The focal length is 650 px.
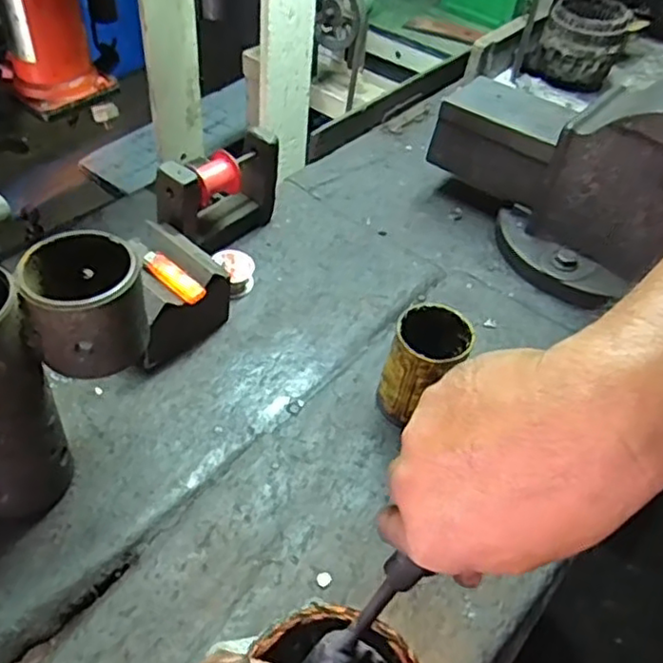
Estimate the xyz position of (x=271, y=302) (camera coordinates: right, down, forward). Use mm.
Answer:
(-76, -35, 798)

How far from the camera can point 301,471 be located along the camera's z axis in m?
0.639

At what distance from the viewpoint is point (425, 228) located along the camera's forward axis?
93.9 centimetres

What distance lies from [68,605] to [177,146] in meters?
1.040

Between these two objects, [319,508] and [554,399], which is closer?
[554,399]

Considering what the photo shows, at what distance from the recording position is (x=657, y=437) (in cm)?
25.1

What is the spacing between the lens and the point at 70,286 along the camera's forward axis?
1.723 ft

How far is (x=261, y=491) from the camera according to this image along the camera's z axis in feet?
2.041

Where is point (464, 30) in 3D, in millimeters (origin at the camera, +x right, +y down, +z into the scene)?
(310, -710, 1550)

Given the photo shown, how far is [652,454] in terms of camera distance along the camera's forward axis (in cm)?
25.1

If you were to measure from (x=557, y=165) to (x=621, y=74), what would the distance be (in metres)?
0.634

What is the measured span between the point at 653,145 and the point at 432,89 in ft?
1.833

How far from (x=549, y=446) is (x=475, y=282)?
0.624 meters

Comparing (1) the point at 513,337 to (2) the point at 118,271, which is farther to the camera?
(1) the point at 513,337

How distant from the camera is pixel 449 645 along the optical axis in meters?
0.538

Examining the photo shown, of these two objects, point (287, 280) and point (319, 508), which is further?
point (287, 280)

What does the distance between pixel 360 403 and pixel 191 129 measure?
0.882 meters

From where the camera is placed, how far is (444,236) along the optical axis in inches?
36.50

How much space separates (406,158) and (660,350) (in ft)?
2.875

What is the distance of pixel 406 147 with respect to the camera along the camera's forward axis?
1.102m

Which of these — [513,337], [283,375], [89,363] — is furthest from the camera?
[513,337]

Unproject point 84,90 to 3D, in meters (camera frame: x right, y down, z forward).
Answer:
(-0.340, -0.330, 0.865)

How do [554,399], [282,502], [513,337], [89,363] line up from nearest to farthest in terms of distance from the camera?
1. [554,399]
2. [89,363]
3. [282,502]
4. [513,337]
